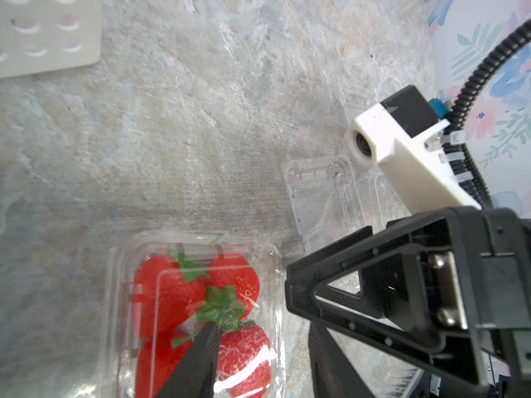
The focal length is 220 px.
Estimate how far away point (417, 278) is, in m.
0.10
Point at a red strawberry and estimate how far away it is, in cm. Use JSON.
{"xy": [244, 346], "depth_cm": 13.2}
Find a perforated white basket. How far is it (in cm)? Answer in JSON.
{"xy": [12, 37], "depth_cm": 11.5}
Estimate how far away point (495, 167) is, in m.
0.49
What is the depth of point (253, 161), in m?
0.20
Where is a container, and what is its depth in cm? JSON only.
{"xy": [167, 268], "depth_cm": 11.8}
